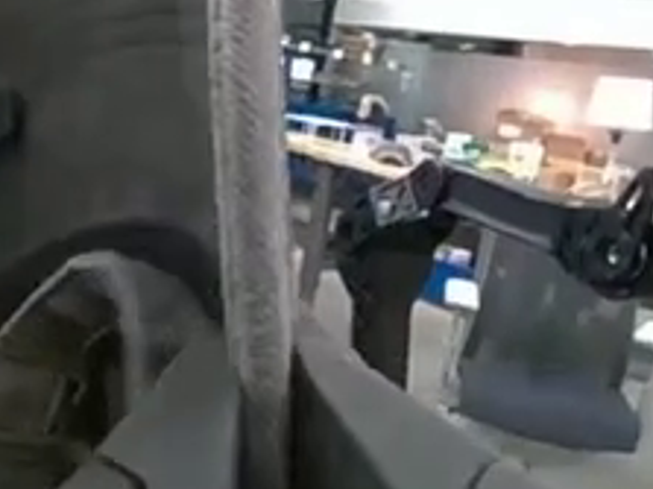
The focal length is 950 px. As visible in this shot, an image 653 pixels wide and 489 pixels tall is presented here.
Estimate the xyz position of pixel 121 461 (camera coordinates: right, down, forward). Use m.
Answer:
(-0.016, 0.017, 0.072)

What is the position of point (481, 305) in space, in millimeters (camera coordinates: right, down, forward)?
(506, 206, 3361)

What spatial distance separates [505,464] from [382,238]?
2.427 feet

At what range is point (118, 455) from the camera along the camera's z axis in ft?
0.242

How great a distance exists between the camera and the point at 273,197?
0.102 meters

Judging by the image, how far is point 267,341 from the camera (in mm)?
98

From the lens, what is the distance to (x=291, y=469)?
9.9cm

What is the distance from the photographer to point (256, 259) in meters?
0.100

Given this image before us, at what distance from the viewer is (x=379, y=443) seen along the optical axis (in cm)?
7.9

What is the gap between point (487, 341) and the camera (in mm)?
3336

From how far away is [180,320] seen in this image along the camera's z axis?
13.6 centimetres

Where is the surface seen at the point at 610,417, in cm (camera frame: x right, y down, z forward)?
(87.5, 54.3, 320.8)

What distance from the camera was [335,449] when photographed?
84 millimetres
